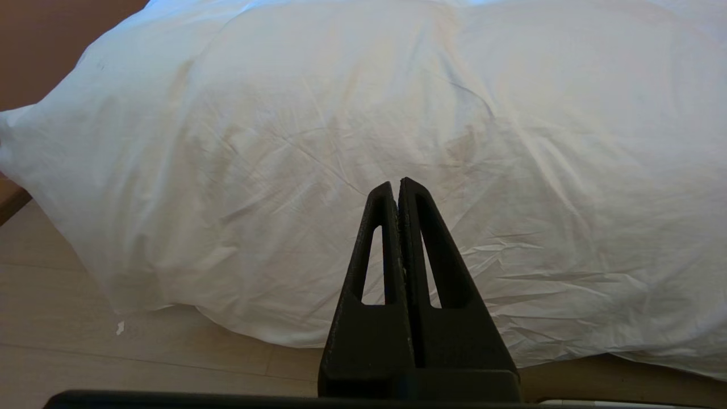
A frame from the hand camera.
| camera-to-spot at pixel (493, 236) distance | 430 millimetres |
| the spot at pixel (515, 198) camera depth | 406 millimetres |
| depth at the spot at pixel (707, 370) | 473 millimetres |
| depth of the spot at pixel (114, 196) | 475 millimetres |
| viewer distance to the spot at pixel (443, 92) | 416 millimetres |
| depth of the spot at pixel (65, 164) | 481 millimetres |
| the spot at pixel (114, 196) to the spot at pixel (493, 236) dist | 478 millimetres |
